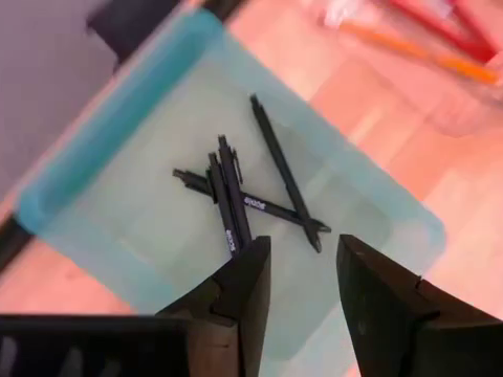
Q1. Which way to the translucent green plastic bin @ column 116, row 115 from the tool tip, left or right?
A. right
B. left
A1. B. left

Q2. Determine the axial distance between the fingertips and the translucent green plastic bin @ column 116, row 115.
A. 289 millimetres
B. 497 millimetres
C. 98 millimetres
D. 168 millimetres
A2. D. 168 millimetres

